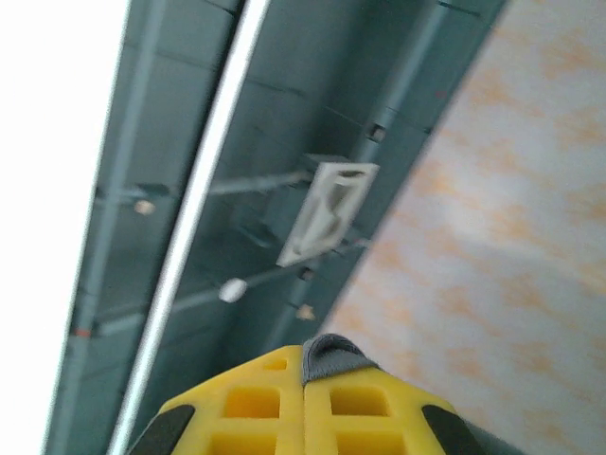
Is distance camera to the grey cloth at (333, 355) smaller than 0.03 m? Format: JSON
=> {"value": false}
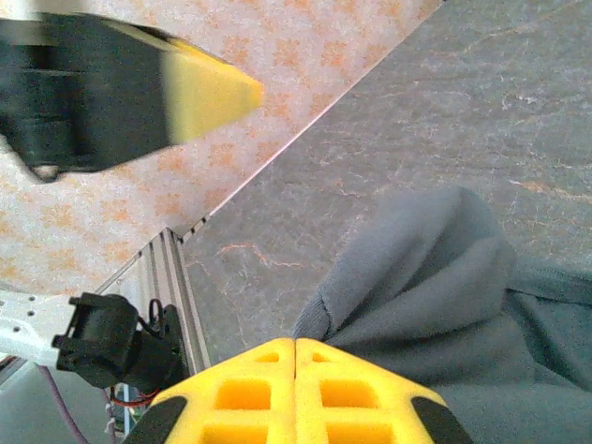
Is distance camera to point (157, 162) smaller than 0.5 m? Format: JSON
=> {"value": false}
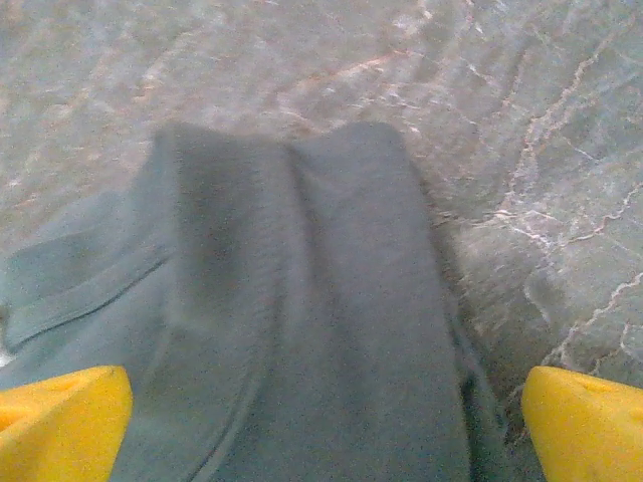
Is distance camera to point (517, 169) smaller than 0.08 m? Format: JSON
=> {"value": false}
